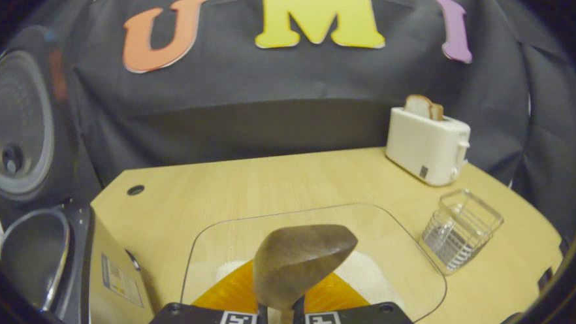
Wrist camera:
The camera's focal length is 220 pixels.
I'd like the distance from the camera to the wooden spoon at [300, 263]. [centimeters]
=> 7.1 cm
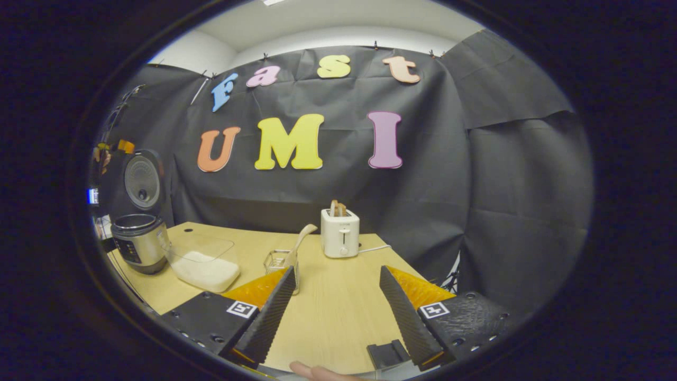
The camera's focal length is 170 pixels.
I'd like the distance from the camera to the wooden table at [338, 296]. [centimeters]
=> 35.6 cm
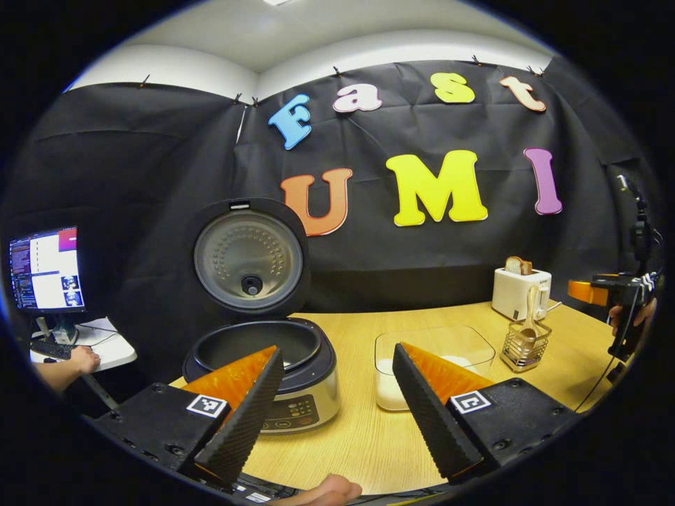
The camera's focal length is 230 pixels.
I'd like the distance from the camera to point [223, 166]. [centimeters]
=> 86.8 cm
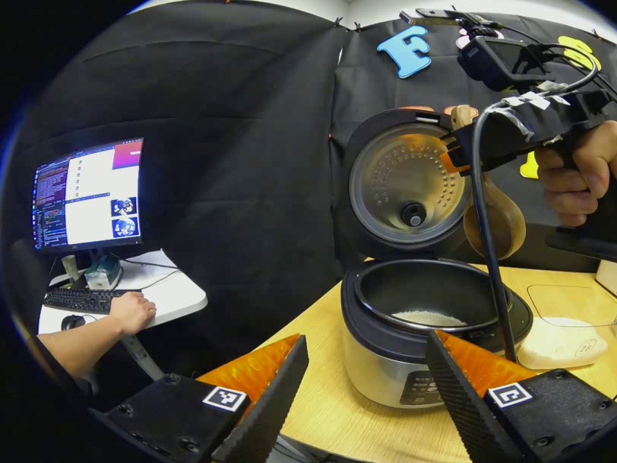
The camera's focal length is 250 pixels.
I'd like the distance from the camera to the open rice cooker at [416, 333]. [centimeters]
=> 16.5 cm
